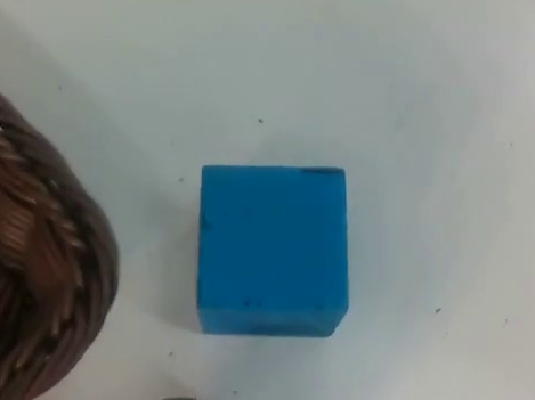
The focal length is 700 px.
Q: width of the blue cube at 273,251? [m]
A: 0.048 metres.
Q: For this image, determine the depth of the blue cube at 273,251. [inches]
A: 8.8 inches.
